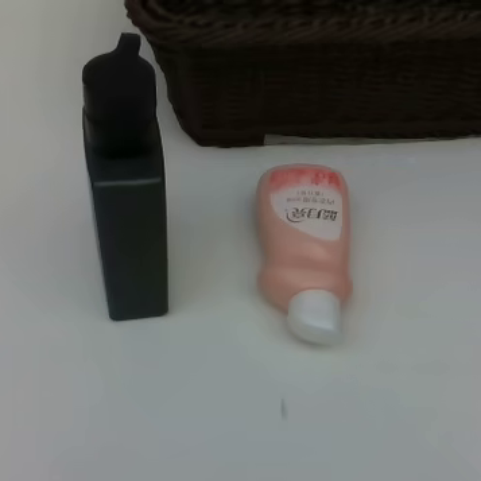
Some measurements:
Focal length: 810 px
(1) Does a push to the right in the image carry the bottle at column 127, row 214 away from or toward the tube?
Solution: toward
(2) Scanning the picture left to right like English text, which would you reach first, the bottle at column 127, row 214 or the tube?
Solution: the bottle
